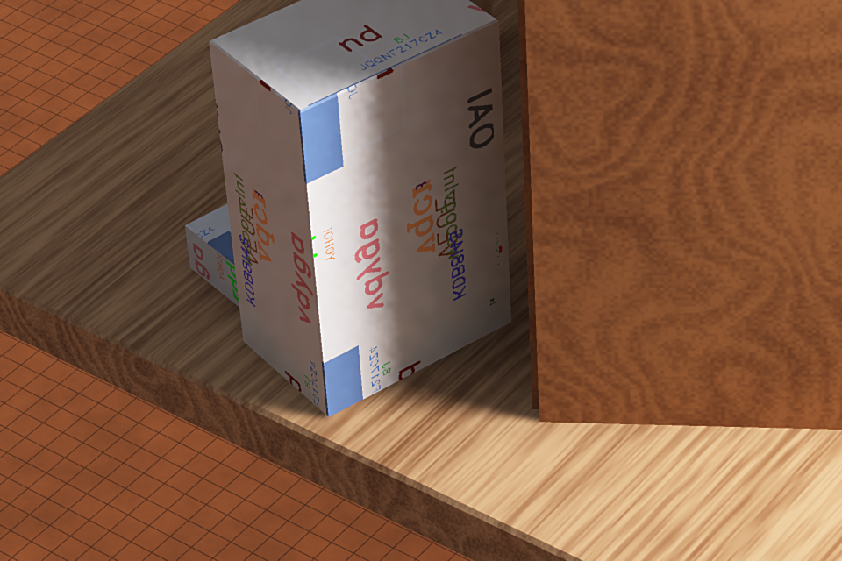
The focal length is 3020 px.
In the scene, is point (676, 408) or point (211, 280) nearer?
point (676, 408)

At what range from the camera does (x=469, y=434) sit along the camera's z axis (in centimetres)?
126.9

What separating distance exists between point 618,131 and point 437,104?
0.09 metres

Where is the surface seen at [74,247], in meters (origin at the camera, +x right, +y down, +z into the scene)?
(-0.159, -0.015, 1.382)

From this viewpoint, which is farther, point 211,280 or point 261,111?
point 211,280

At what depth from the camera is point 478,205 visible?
1272mm

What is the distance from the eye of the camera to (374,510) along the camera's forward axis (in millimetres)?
1275

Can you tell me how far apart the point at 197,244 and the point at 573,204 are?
219mm

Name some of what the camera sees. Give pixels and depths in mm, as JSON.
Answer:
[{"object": "box", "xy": [364, 188], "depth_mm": 1224}]

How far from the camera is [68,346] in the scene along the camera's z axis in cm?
135.4

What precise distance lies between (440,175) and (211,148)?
0.714 ft

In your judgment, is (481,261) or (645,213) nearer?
(645,213)

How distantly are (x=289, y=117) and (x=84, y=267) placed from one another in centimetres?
21.5

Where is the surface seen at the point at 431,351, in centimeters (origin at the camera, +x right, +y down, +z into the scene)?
(0.4, 3.0, 130.0)

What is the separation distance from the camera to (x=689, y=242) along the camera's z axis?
120.4 cm

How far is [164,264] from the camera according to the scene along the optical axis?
1369 mm

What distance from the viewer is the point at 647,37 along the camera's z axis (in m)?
1.14

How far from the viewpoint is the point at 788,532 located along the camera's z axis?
121.3 centimetres
